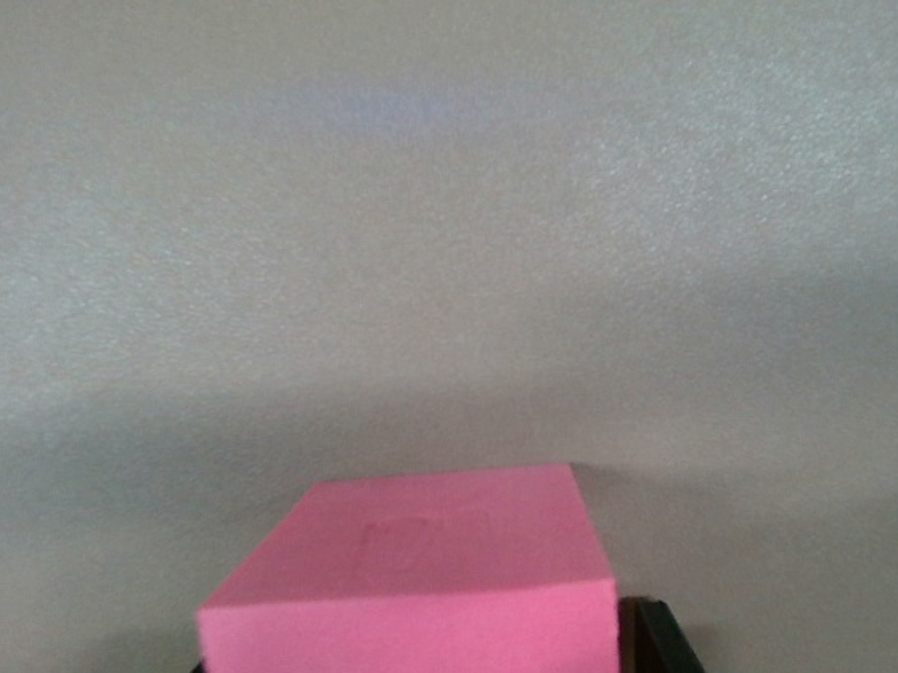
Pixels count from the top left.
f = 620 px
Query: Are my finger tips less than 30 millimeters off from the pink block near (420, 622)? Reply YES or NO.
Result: NO
